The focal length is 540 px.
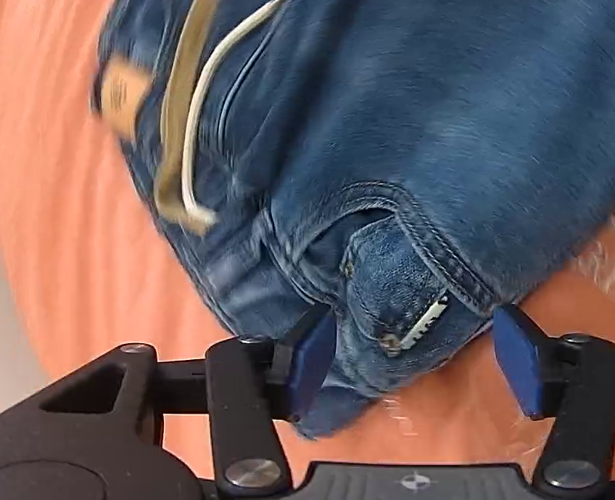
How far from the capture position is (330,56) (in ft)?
0.776

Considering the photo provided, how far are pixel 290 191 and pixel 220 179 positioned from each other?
39 millimetres

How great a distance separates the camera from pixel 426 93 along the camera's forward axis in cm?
20.6

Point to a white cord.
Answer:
(198, 97)

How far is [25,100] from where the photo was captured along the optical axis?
1.814 feet

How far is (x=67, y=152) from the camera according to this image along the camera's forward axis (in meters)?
0.437

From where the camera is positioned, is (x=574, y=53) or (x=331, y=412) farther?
(x=331, y=412)

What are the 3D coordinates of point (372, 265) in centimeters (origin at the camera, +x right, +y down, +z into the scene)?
(2.7, 0.7, 22.7)

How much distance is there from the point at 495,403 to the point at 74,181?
1.213 ft

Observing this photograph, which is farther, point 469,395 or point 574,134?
point 469,395

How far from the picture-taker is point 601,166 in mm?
163

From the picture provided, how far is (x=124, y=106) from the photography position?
1.102 feet

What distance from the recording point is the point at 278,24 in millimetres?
240

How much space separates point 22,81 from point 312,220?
517mm

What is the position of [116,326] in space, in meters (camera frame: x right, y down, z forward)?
(-0.148, 0.060, 0.392)

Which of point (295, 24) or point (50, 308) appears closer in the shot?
point (295, 24)

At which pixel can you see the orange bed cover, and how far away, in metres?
[72,210], 0.428 metres

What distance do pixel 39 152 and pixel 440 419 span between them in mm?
461

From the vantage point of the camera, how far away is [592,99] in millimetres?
160
